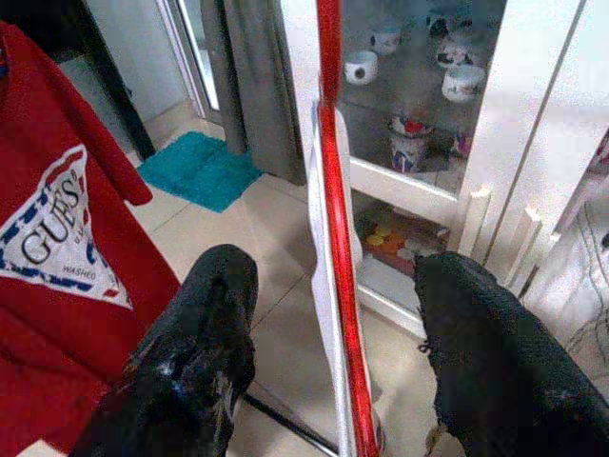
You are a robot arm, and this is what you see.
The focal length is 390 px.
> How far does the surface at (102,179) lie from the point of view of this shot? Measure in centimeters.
53.4 cm, roughly.
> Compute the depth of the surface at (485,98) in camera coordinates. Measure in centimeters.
Around 41.7 cm.
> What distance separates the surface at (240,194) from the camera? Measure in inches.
52.6 in.
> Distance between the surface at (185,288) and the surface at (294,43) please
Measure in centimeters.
roughly 55.8 cm
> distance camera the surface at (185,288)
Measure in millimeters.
Roughly 78 mm from the viewpoint.
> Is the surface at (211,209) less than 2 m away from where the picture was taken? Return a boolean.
True
